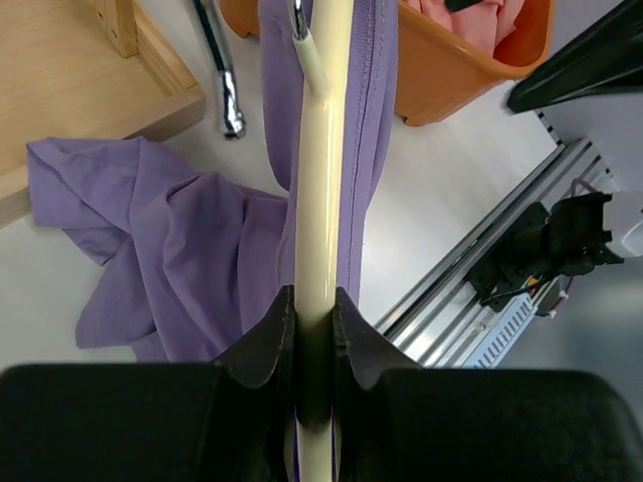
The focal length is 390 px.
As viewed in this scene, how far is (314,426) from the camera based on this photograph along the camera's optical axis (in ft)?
0.383

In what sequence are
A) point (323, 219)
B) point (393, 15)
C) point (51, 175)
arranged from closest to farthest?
1. point (323, 219)
2. point (393, 15)
3. point (51, 175)

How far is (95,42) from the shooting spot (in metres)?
0.404

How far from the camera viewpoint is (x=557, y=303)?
0.583 meters

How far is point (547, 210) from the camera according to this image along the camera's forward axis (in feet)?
2.012

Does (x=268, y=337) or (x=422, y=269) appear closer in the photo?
(x=268, y=337)

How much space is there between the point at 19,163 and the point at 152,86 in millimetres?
148

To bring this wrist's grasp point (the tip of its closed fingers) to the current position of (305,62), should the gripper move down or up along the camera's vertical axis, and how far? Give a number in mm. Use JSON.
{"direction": "up", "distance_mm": 67}

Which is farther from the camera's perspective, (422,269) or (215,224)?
(422,269)

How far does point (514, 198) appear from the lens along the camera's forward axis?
60.8 centimetres

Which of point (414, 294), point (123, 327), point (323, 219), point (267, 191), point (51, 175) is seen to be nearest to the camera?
point (323, 219)

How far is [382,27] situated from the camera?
0.141m

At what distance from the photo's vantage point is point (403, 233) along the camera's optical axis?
510mm

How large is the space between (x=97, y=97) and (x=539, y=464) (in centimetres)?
46.9

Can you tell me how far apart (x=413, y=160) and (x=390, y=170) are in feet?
0.144

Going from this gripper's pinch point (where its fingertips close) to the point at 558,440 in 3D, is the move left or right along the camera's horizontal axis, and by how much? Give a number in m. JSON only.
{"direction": "right", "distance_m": 0.020}

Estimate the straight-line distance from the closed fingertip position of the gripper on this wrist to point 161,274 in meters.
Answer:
0.234

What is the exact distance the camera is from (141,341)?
35.8 cm

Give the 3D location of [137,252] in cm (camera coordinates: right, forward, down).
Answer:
(-16.0, 33.6, 0.7)

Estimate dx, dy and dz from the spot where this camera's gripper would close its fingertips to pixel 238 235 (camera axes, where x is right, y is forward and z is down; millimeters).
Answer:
(-72, 197, -27)

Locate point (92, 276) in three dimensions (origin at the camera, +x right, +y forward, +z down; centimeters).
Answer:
(-21.5, 36.4, 3.0)

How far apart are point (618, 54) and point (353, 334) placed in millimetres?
124

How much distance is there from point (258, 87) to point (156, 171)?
19.0cm

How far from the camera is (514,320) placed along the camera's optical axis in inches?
21.76

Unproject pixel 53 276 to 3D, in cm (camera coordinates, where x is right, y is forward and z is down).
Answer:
(-24.5, 35.2, 2.9)

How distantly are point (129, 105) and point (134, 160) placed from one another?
3.84 inches
